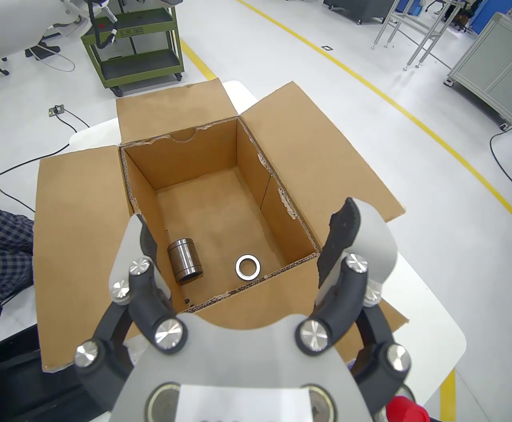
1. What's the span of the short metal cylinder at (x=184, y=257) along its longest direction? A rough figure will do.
8 cm
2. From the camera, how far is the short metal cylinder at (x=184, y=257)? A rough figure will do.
36 cm
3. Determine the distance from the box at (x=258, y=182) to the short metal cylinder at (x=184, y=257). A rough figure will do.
21 cm
